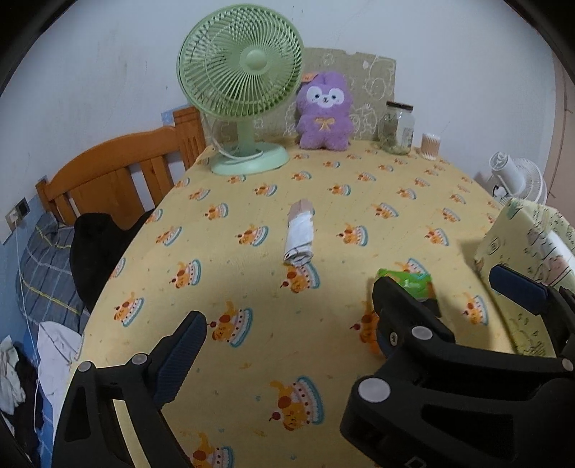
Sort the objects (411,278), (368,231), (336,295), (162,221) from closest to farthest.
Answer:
(411,278) < (336,295) < (368,231) < (162,221)

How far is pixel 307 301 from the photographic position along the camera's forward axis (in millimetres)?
186

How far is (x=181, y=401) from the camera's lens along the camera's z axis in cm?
11.9

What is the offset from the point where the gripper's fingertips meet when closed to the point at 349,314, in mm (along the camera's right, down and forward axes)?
(50, 17, 43)

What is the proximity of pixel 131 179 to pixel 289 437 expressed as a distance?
818mm

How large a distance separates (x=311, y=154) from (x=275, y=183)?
174 mm

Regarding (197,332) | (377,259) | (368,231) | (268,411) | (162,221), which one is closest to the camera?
(197,332)

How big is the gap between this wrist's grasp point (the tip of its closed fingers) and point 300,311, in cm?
5.2

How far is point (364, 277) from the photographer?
0.663 ft

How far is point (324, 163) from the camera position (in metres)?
0.42

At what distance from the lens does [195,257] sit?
0.758 feet

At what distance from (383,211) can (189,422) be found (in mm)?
321

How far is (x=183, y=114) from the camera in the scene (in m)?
0.46

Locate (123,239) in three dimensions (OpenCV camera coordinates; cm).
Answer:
(-57.5, -4.4, 60.5)

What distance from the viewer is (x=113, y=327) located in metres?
0.16

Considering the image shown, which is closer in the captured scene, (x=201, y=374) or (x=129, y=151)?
(x=201, y=374)

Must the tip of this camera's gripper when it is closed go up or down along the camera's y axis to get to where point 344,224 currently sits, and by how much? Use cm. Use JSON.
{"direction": "up", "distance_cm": 6.8}

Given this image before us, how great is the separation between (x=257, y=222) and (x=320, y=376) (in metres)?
0.20

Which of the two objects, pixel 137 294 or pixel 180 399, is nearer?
pixel 180 399

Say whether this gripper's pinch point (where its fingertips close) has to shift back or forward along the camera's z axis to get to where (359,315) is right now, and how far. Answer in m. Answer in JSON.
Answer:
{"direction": "forward", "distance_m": 0.041}

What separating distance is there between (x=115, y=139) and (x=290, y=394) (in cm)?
80.2

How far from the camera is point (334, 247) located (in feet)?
0.77

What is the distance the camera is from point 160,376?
6.1 centimetres

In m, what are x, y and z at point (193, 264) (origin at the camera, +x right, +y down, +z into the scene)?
(-0.104, 0.014, 0.223)

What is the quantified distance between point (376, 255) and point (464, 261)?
4.73 inches

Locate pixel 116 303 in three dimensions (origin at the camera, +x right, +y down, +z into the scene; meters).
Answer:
(-0.188, 0.056, 0.181)

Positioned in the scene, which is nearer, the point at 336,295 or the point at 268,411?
the point at 268,411
